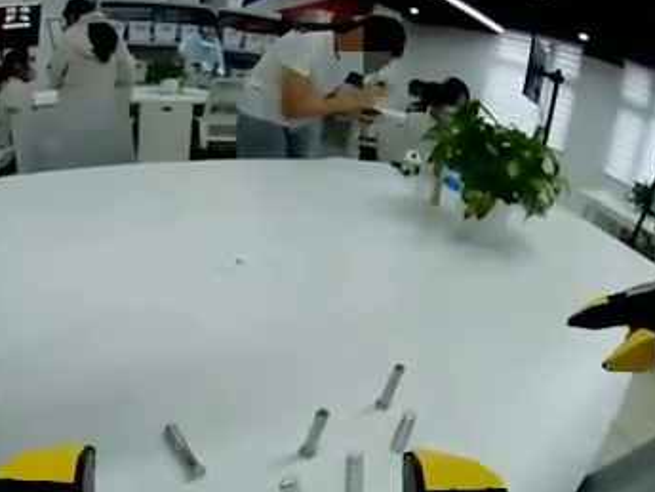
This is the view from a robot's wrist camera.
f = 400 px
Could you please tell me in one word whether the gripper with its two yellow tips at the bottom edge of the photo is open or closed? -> Open
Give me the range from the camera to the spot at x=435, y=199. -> 117.9 cm
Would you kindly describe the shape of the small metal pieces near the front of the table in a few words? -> Thin and cylindrical
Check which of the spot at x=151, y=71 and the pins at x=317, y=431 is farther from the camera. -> The spot at x=151, y=71
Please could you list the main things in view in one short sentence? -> There is a white table with small metal parts on it, yellow-and-black gripper tips, a leafy potted plant, and several people in an office behind.
